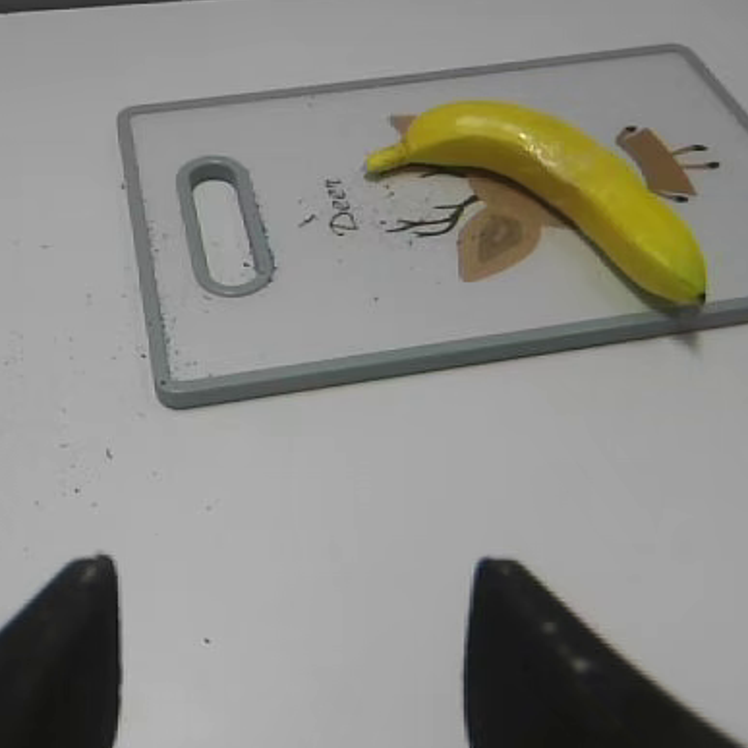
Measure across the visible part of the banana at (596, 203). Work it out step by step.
True size ≈ 16.0 cm
Edges: (412, 123), (697, 247)
Size in pixels = sqrt((697 - 412)^2 + (247 - 123)^2) = 311 px
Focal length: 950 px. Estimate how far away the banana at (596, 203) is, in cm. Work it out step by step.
Depth = focal length * true size / size in pixels = 950 * 16.0 / 311 = 48.9 cm
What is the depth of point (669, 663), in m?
0.349
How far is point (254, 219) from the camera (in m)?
0.498
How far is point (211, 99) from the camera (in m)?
0.567
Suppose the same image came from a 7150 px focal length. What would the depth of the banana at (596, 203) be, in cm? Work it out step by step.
Depth = focal length * true size / size in pixels = 7150 * 16.0 / 311 = 367.8 cm
